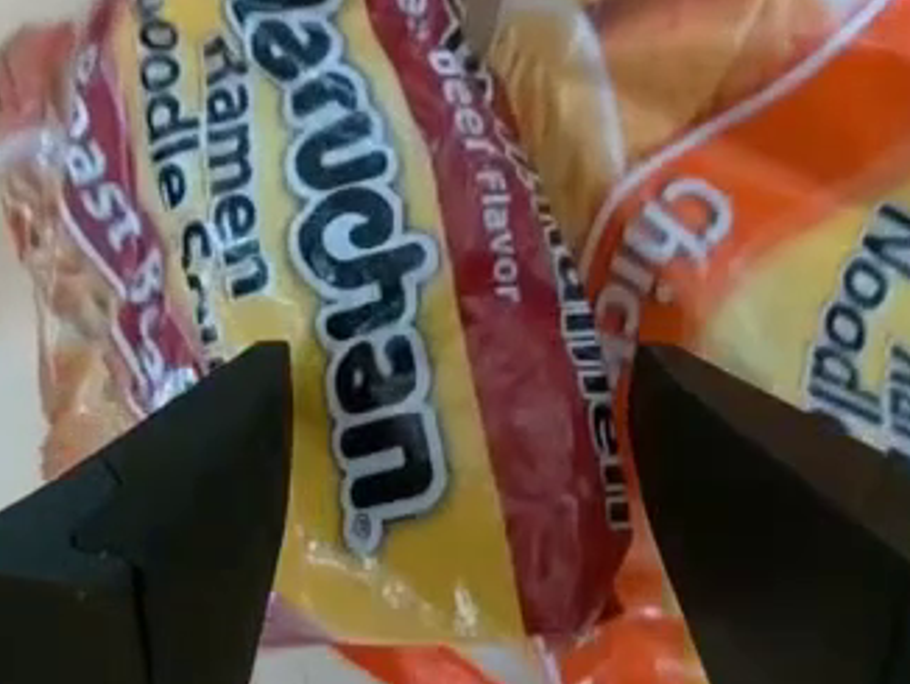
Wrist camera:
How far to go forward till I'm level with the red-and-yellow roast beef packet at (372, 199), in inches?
0.2 inches.
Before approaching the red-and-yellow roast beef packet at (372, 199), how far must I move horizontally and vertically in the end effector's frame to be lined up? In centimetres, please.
Left: 1.2 centimetres, then up: 2.2 centimetres.
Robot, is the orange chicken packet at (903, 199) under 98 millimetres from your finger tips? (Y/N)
Y.
